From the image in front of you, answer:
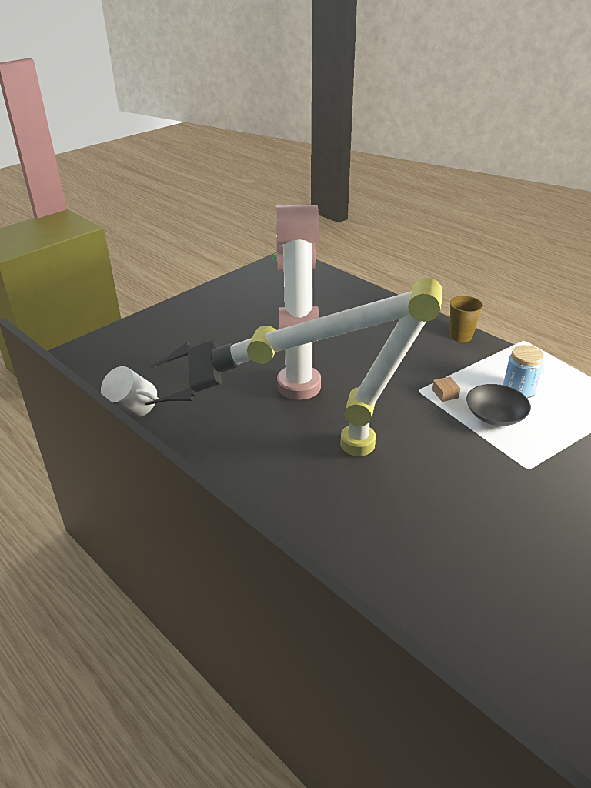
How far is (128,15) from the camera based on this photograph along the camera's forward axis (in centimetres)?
561.3

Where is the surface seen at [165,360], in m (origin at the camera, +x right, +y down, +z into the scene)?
(-0.298, -0.077, 1.524)

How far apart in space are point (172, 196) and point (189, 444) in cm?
336.7

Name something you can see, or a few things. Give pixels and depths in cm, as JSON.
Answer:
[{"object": "jar", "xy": [524, 369], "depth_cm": 155.4}, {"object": "bowl", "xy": [498, 404], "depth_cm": 158.8}]

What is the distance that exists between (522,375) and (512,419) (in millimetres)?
111

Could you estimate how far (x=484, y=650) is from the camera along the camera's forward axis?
108.2 centimetres

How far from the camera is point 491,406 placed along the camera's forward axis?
5.189 feet

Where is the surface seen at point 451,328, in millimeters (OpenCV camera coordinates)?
(425, -177, 1812)

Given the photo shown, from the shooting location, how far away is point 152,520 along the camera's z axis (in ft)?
4.88

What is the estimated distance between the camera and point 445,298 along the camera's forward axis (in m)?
3.34

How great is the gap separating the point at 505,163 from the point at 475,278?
5.407ft

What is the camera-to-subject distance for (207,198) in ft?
14.59

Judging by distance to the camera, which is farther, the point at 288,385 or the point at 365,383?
the point at 288,385

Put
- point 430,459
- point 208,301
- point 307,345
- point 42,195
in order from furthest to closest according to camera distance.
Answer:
point 42,195 → point 208,301 → point 307,345 → point 430,459

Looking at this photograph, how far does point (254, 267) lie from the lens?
2.18m

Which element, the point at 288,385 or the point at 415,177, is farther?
the point at 415,177

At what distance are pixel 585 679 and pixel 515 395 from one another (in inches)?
27.55

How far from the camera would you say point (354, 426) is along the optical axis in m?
1.42
